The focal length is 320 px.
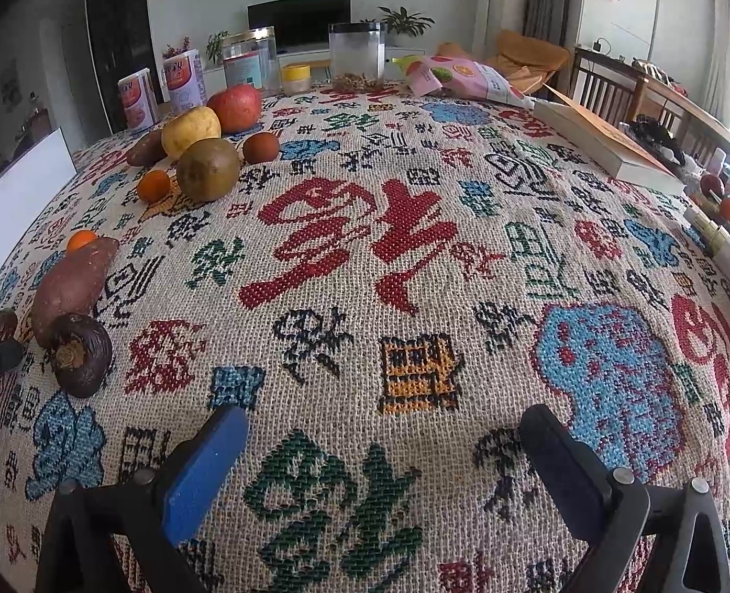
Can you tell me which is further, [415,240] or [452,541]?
[415,240]

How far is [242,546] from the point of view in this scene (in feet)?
0.251

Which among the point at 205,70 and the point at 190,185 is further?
the point at 205,70

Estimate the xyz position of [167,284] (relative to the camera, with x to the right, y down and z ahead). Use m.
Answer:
(-0.111, -0.008, 0.157)

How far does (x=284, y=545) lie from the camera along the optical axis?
0.256 ft

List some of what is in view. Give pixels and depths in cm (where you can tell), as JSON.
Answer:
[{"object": "book", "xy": [607, 146], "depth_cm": 24.4}, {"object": "snack bag", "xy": [460, 76], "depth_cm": 36.0}, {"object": "sweet potato", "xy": [71, 283]}]

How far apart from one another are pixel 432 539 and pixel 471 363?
0.069m

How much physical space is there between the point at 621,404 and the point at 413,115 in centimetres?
33.7

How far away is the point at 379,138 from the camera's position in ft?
0.883

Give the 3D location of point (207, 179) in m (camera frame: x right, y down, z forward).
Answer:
(-0.106, -0.079, 0.189)

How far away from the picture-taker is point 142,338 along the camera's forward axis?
0.437 feet

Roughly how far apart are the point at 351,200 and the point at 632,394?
0.191 m

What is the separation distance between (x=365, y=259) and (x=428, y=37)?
284.1 centimetres

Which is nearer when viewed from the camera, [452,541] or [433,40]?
[452,541]

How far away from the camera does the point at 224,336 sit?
13.2cm

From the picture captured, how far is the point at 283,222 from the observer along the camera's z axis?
18.8 cm

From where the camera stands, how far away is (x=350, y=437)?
102 mm

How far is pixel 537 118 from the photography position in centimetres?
36.2
